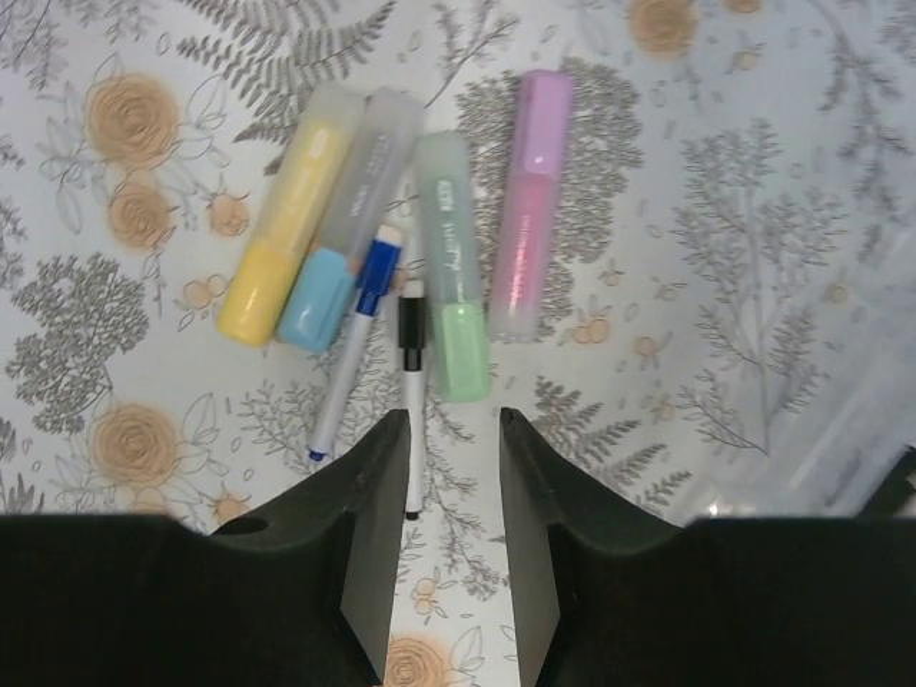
Q: Going by the photo, to move the orange-capped highlighter at (317, 153) to where the pink highlighter at (546, 92) is, would you go right or left?
A: right
Q: Given the fingertips' 60 mm straight-line range, does the green highlighter at (440, 158) lie in range? Return a boolean.
A: false
